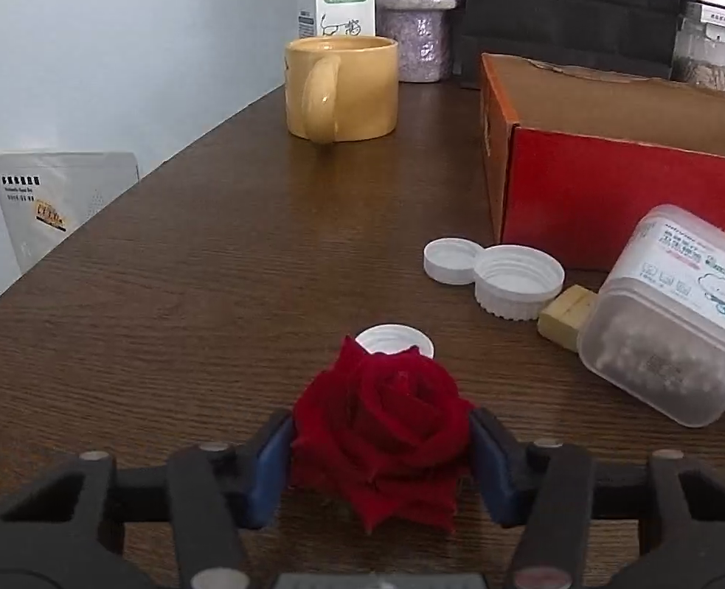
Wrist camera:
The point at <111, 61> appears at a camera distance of 807 mm.
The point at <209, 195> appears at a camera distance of 346 mm.
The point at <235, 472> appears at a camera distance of 101 mm.
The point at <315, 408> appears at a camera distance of 154 mm.
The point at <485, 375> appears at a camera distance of 202 mm.
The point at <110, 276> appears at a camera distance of 265 mm.
